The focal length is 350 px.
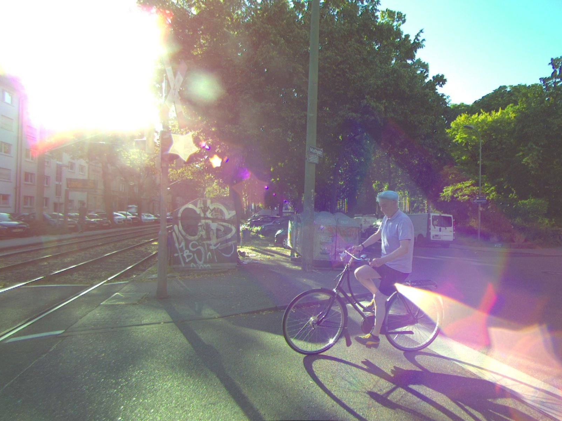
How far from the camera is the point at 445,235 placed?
19446 mm

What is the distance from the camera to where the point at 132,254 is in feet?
44.7

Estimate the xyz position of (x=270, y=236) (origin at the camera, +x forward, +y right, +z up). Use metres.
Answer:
(19.03, -0.54, -1.36)

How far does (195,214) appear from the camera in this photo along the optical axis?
8.98 meters

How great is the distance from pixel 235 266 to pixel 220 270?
0.65m

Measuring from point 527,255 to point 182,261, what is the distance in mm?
14201

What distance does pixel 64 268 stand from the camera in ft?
32.1

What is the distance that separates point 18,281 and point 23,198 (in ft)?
149

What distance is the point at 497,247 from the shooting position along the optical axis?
17866 mm

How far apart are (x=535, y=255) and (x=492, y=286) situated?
31.3 feet

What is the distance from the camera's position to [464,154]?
45545 mm

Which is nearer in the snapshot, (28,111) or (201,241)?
(201,241)

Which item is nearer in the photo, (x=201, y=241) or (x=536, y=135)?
(x=201, y=241)

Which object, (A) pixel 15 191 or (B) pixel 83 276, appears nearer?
(B) pixel 83 276

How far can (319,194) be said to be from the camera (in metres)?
62.2

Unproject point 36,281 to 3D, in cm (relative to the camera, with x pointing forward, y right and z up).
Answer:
(772, -517, -144)

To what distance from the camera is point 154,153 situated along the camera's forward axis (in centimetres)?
623

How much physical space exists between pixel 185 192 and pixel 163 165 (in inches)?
2815

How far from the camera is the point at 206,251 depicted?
903 centimetres

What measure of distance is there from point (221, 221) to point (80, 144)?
88.3ft

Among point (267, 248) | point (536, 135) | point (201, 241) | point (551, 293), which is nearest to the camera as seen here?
point (551, 293)

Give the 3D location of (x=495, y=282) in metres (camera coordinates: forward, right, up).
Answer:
(7.96, 5.15, -1.67)

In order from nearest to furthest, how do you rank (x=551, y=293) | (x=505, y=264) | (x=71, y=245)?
(x=551, y=293) → (x=505, y=264) → (x=71, y=245)
